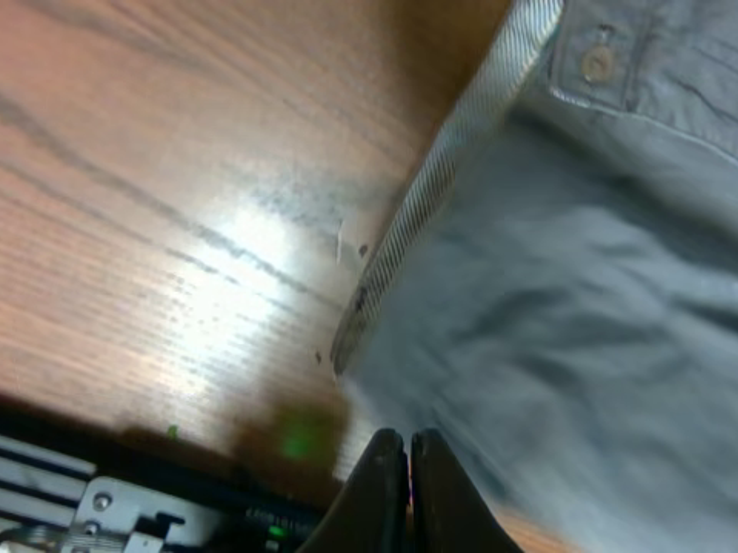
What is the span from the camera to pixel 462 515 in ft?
0.198

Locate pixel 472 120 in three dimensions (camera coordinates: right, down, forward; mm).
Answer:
(48, -72, 227)

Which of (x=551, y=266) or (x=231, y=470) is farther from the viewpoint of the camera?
(x=231, y=470)

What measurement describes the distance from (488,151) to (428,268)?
0.063 metres

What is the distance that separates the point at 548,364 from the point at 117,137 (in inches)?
9.31

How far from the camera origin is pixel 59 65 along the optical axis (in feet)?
0.726

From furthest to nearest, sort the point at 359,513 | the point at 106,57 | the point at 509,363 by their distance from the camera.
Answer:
the point at 509,363
the point at 106,57
the point at 359,513

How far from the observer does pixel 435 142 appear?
235 millimetres

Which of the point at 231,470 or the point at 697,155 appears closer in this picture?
the point at 697,155

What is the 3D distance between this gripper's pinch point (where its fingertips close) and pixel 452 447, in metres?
0.197

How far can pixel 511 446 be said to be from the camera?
0.276 m

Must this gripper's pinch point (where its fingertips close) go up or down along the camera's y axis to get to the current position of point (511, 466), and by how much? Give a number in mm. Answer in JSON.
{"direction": "down", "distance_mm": 75}

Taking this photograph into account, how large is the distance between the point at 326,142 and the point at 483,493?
0.215m

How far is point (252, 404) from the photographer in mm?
284

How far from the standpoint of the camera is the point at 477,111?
22.6cm

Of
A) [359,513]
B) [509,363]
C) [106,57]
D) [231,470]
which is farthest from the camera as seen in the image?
[231,470]

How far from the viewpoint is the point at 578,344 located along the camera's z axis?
25.6cm

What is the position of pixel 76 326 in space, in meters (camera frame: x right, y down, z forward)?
(-0.148, 0.025, 0.264)

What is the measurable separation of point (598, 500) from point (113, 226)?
0.997 feet

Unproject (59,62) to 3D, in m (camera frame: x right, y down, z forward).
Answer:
(-0.130, -0.091, 0.221)

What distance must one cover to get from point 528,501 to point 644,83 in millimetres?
235

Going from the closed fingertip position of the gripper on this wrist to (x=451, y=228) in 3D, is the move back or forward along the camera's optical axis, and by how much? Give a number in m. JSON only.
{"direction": "forward", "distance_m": 0.144}

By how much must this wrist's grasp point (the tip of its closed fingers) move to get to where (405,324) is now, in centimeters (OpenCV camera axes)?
(1.2, -0.9, 16.1)

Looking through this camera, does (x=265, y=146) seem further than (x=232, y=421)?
No

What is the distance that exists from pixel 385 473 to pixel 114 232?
0.719 feet

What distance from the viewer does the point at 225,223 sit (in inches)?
9.71

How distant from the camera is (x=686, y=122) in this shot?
21.8 centimetres
